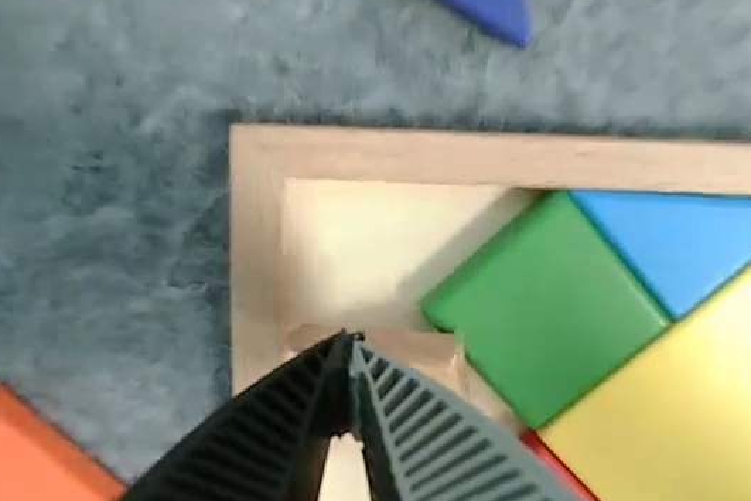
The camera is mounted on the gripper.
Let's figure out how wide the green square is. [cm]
3.4 cm.
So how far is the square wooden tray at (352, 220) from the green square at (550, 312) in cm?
4.3 cm.
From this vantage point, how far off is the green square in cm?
12.4 cm.
